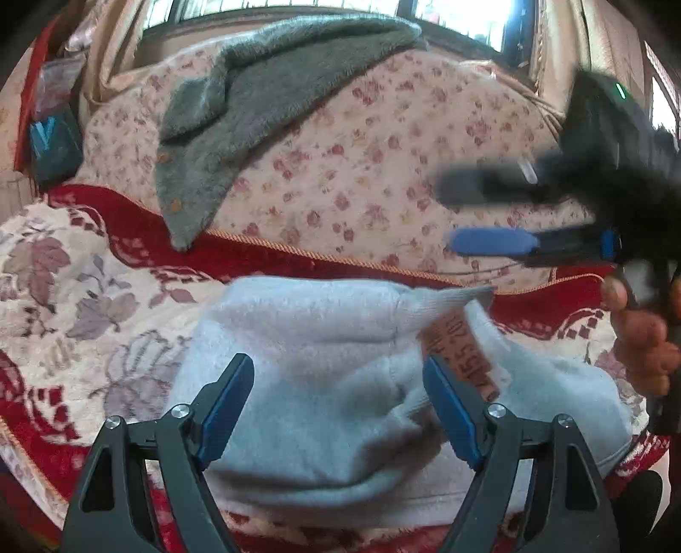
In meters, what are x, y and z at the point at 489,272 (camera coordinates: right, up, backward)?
(0.313, 0.027, -0.480)

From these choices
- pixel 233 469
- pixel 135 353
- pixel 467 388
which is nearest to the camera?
pixel 467 388

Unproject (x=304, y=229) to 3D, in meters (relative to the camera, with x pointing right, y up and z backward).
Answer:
(-0.061, 0.099, -0.449)

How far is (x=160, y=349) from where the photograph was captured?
0.763 feet

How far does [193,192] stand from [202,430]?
45.8 centimetres

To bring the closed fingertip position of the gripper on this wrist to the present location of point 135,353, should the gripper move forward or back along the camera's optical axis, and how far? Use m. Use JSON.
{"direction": "forward", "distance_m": 0.088}

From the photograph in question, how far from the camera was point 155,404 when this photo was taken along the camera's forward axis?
0.174m

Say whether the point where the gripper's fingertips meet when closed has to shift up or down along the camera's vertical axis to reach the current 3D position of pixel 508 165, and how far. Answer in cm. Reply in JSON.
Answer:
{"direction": "up", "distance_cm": 8.2}

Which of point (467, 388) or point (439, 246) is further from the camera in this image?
point (439, 246)

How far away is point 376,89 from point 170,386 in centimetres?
58.3

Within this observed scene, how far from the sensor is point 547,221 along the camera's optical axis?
49.5 cm

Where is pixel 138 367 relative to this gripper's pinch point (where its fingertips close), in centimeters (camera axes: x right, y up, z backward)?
(-21.0, -5.0, -7.4)

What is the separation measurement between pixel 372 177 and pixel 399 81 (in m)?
0.236

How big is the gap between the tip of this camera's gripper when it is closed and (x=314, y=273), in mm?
324

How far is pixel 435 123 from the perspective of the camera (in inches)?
17.11

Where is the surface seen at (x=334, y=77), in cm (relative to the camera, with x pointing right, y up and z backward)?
(-0.9, 39.5, -38.1)

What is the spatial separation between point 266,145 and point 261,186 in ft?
0.300

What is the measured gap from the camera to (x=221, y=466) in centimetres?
11.7

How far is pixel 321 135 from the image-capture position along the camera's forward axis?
44.0cm

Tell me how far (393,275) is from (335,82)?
0.389m

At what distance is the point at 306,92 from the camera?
0.387 meters

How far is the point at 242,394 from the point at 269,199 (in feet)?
1.341

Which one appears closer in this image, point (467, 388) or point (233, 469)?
point (467, 388)

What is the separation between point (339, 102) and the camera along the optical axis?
42.2cm

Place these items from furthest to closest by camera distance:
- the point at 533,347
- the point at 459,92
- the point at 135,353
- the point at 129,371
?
the point at 459,92 > the point at 533,347 > the point at 135,353 > the point at 129,371

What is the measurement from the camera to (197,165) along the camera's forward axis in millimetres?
390

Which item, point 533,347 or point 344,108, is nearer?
point 533,347
